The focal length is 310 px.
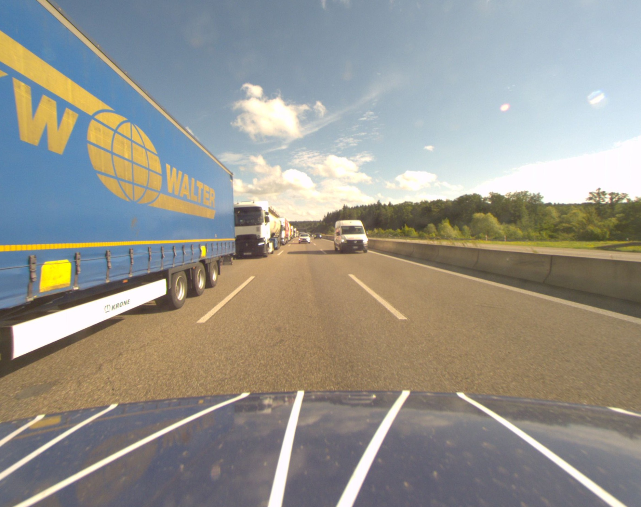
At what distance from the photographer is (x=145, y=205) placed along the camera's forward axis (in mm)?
5039

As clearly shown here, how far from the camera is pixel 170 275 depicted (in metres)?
5.93

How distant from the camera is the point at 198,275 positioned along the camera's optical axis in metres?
8.03

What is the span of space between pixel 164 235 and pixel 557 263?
31.8ft

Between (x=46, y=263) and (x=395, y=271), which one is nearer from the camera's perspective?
(x=46, y=263)

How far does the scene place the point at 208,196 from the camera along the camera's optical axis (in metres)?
8.65

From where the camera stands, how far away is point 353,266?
15.0 metres

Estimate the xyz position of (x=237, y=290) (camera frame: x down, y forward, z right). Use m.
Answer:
(1.11, 9.34, -2.57)

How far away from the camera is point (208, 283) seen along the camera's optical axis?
859 cm

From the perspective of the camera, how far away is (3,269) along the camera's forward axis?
8.36 feet

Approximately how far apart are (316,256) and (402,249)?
590 centimetres

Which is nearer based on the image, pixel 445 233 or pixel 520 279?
pixel 520 279

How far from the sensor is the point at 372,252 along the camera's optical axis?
24180 mm

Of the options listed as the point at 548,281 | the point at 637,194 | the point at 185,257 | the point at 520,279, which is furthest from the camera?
the point at 637,194

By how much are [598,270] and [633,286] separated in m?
0.82

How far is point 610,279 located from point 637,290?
60 cm

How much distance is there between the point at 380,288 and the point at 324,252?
55.8ft

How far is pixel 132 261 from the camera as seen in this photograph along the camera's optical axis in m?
4.57

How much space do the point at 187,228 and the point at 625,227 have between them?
271 ft

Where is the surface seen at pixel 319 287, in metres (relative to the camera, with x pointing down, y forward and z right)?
(1.03, 9.54, -0.08)

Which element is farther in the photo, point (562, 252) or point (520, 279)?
point (562, 252)

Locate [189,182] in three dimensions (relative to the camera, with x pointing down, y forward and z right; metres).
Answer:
(-1.72, 7.27, -3.20)

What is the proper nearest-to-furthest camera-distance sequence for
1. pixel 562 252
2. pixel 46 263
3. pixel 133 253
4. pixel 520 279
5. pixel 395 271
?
pixel 46 263 → pixel 133 253 → pixel 520 279 → pixel 395 271 → pixel 562 252
